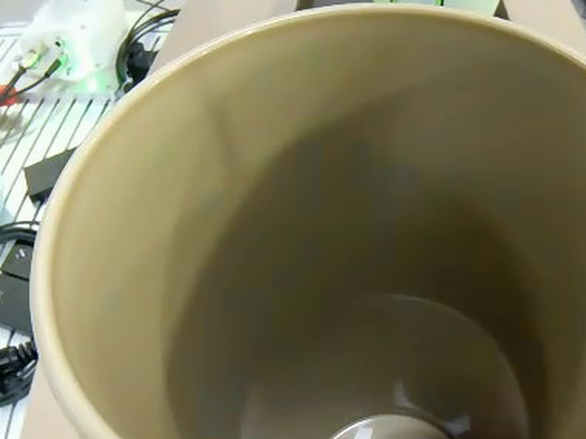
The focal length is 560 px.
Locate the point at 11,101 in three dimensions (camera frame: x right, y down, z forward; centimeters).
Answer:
(-45.1, -19.4, 80.9)

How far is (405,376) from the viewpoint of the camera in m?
0.18

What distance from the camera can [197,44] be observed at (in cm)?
68.2

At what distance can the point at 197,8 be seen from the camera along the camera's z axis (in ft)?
2.41

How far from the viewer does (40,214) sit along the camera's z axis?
697 mm

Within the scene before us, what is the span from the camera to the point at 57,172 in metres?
0.72

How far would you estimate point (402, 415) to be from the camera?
17.6 cm

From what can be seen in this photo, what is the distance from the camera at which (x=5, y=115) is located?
2.684 feet

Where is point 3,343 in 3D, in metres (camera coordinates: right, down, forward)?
(-0.338, 0.133, 0.580)

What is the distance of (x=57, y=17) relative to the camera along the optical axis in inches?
30.90

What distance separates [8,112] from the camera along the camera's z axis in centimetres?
82.4
